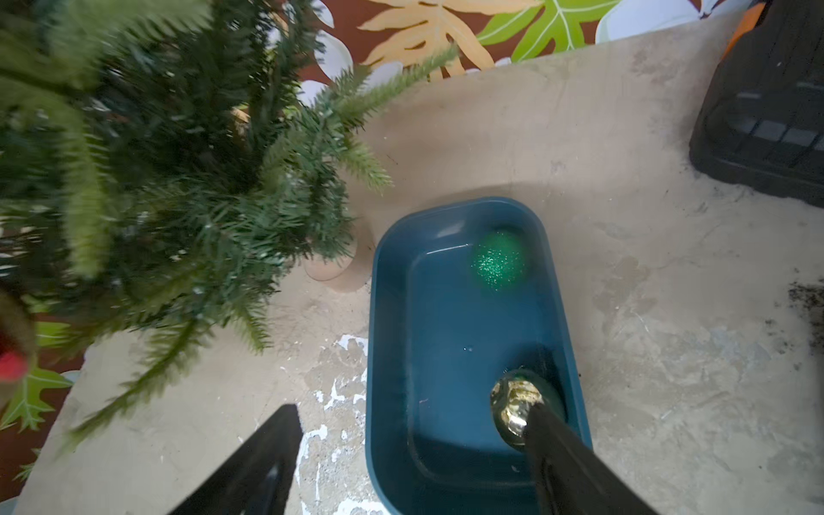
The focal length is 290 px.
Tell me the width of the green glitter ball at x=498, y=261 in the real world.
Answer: 54mm
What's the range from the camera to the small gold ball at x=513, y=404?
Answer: 224mm
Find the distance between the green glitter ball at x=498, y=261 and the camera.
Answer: 276mm
